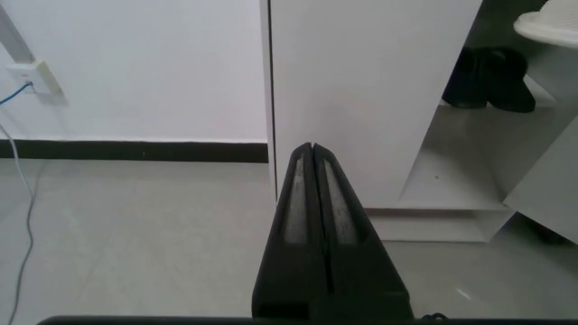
How far back from the lens is point 197,272?
I'd estimate 0.725 m.
If you stretched a string from point 534,129 straight to point 61,28, how long would it be?
~1.061 m
What's the range from the camera to point 326,28?
Its depth is about 0.384 m.
Need depth of point 466,236 from the camera.
0.783 m or so.
So how far away from us is point 250,188 in this picture?
About 0.895 m.
